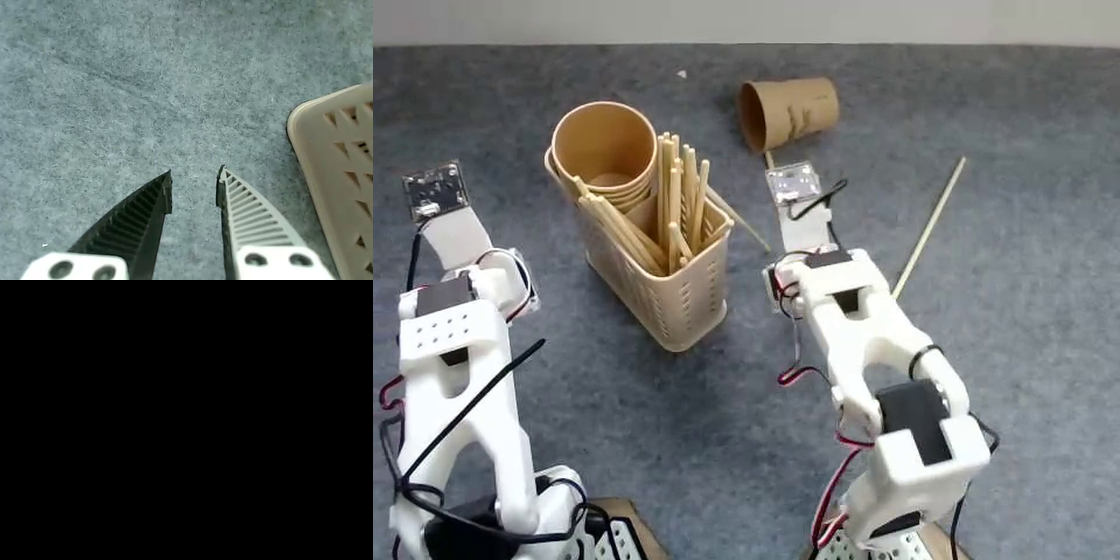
How far does the camera sit from the basket at (335,175)? About 0.145 m.
What distance is the spot at (310,40) from the camera at? That's 0.185 m.
At what distance from the camera does the spot at (170,152) appear? The camera is 0.179 m from the spot at (170,152).
Give the depth of the spot at (175,123) relative to the camera. 0.180 m or so.
Need depth of the spot at (40,89) from the camera. 0.181 m or so.
Report the point-to-point distance between the basket at (335,175) and the spot at (216,162). I get 0.070 m.
Based on this photo, what's the distance between the spot at (168,147) and the spot at (262,103)? It's about 0.071 m.
what is distance between the spot at (310,40) and the spot at (175,123) Somewhere around 0.111 m.
